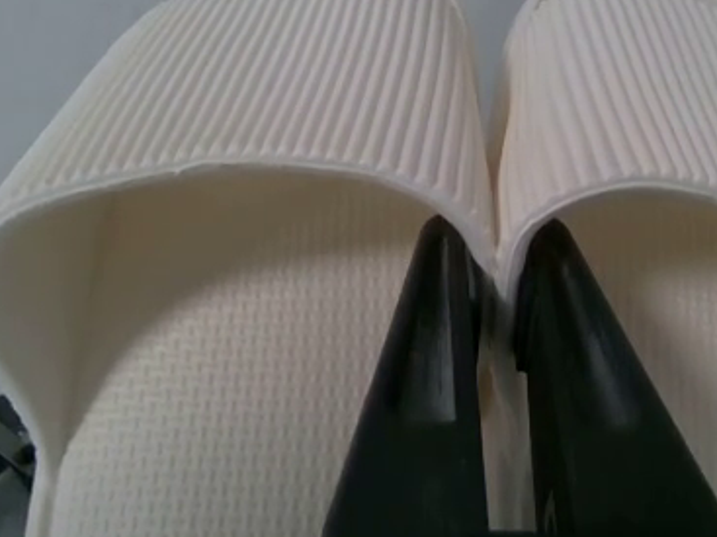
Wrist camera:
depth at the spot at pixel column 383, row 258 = 13 cm.
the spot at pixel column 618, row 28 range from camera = 13 cm.
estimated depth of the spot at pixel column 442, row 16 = 14 cm.
